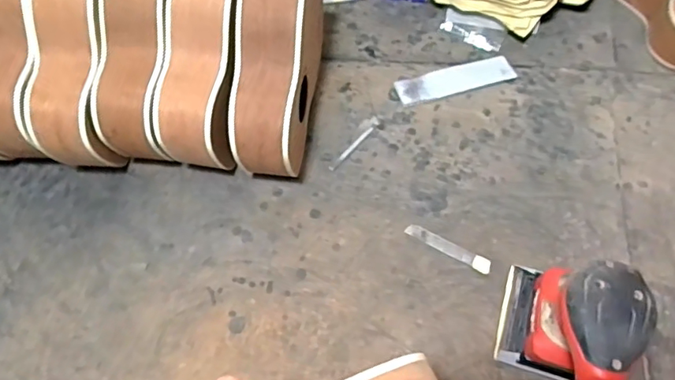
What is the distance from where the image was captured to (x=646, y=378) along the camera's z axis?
543 mm

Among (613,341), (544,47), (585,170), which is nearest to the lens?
(613,341)

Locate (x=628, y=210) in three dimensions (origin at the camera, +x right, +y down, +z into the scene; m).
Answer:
(0.338, 0.024, 0.619)

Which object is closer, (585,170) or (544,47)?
(585,170)

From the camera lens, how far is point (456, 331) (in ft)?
1.881

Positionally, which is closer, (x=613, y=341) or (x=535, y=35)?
(x=613, y=341)

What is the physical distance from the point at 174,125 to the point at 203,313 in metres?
0.205

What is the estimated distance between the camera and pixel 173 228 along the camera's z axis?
61.8 cm

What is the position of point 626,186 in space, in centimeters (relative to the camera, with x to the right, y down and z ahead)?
(34.2, -0.4, 63.0)

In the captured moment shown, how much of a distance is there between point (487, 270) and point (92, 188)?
18.57 inches

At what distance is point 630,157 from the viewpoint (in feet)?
2.125

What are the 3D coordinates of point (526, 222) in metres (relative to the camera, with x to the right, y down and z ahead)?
(0.216, 0.037, 0.610)

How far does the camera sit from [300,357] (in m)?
0.558

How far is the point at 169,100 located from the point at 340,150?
8.49 inches

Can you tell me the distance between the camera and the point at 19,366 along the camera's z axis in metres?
0.553

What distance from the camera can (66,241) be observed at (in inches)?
24.07

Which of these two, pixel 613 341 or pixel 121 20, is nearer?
pixel 613 341

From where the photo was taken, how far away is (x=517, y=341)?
0.548 meters

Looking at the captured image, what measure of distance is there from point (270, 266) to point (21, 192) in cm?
31.4

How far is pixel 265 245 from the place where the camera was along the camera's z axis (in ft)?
2.004

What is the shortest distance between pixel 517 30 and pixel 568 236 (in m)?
0.279

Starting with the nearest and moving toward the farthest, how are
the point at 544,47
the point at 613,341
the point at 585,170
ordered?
the point at 613,341, the point at 585,170, the point at 544,47

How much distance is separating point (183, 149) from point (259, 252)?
146 millimetres
